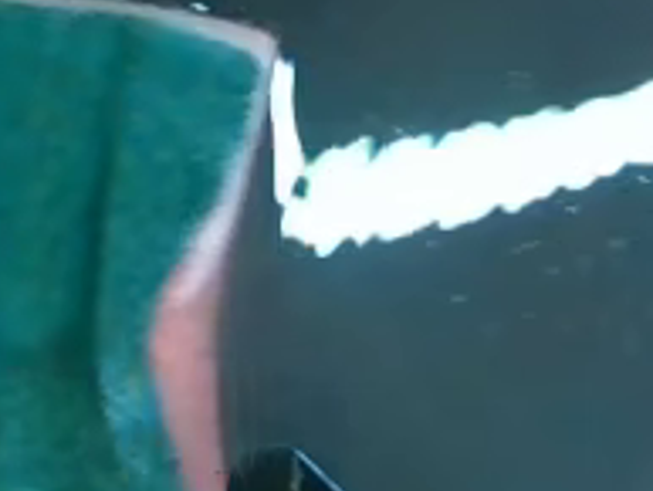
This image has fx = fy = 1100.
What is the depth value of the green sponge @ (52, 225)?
13.0 cm
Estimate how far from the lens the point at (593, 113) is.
16.6 cm
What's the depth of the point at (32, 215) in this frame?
12.9 cm
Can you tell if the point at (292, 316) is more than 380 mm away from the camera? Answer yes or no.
No
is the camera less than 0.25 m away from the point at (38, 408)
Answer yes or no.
Yes
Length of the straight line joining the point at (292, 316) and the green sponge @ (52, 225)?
4.5 cm
